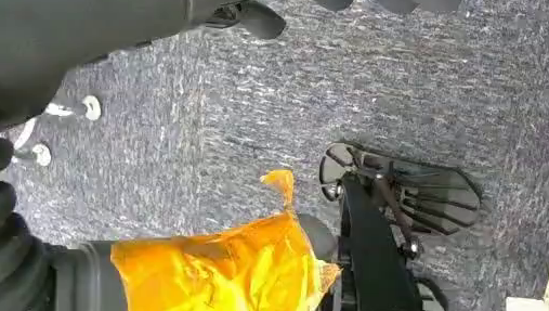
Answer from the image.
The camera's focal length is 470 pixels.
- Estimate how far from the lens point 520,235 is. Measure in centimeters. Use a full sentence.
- Point 520,235 appears at a camera distance of 60.2 cm.
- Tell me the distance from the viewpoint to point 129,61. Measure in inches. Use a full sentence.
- Point 129,61 sits 35.8 in from the camera.
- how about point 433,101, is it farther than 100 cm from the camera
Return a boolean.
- False
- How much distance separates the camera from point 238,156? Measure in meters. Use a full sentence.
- Point 238,156 lies at roughly 0.828 m from the camera.
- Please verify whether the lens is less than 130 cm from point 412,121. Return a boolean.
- True
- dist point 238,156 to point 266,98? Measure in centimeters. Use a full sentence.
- Point 238,156 and point 266,98 are 12.2 cm apart.
